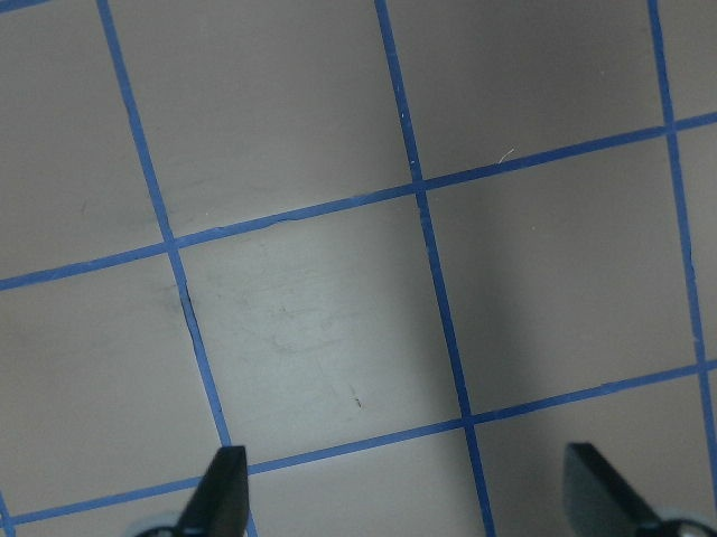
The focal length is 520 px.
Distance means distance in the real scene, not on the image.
Calculate the distance from the spot at pixel (677,76) to the spot at pixel (560,242). Roughly is fine. 0.18 m
Work out how far the spot at pixel (560,242) is from the camera's viewpoint. Roughly is fine. 0.50 m
camera to the spot at pixel (287,488) distance pls
Roughly is fine. 0.53 m
Let me check the distance from the spot at pixel (46,76) to the spot at pixel (287,488). Roughly is fine. 0.45 m
Could you estimate how far the spot at pixel (92,31) is from the camera? Roughly is fine. 0.46 m
Estimate the camera's range to the spot at pixel (167,340). Roughly is fine. 0.50 m
